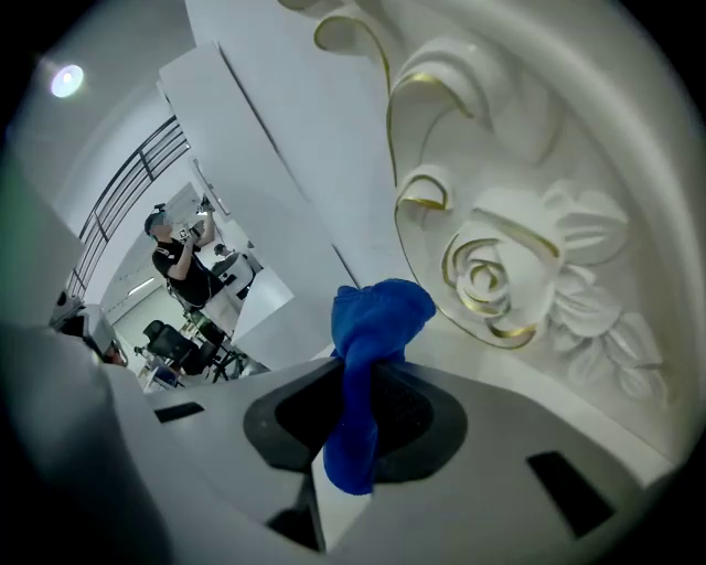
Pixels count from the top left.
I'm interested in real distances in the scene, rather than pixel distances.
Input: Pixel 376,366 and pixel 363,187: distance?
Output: 224 millimetres.
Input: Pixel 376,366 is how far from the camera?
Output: 90 millimetres.
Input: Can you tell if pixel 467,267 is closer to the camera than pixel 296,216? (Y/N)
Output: Y.
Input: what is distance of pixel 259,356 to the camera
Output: 676 millimetres.
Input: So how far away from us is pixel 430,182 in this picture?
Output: 85 millimetres.
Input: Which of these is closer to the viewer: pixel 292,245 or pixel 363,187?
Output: Pixel 363,187.
